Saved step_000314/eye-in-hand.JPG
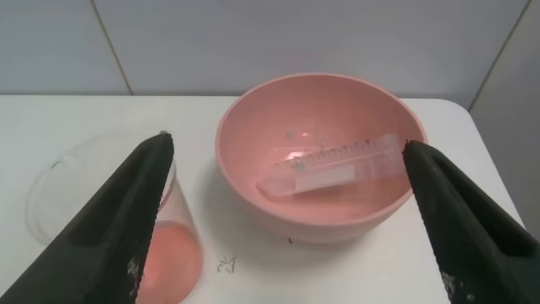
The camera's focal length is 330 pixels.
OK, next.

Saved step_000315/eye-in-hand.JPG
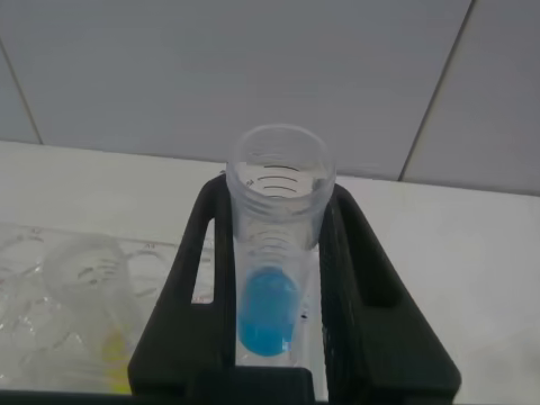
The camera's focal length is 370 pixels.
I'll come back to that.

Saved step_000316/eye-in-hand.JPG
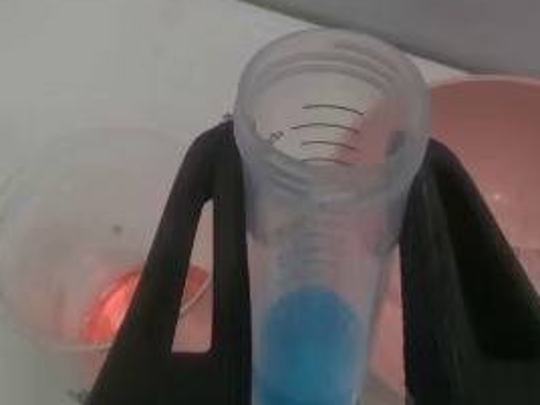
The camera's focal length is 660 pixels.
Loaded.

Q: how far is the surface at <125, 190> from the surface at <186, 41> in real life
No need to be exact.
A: 6 in
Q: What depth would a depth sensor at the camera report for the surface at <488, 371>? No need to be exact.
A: 3 in
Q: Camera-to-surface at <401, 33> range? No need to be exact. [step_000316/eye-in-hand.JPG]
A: 15 in
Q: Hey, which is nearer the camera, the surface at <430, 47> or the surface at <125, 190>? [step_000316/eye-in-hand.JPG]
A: the surface at <125, 190>
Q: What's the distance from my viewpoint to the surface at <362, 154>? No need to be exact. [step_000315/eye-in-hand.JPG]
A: 15 in
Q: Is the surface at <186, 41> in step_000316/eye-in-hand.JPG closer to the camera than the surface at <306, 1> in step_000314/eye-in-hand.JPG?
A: no
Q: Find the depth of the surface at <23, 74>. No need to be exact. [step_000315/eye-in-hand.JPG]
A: 14 in
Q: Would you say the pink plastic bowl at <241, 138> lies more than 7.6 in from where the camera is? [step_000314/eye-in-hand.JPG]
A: yes
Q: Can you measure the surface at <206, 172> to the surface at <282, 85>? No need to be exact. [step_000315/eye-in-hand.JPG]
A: 5 in
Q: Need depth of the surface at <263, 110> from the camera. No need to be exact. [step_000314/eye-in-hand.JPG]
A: 11 in
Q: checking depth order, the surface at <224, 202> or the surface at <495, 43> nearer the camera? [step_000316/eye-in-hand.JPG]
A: the surface at <224, 202>
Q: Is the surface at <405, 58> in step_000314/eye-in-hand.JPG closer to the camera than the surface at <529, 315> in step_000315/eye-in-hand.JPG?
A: no
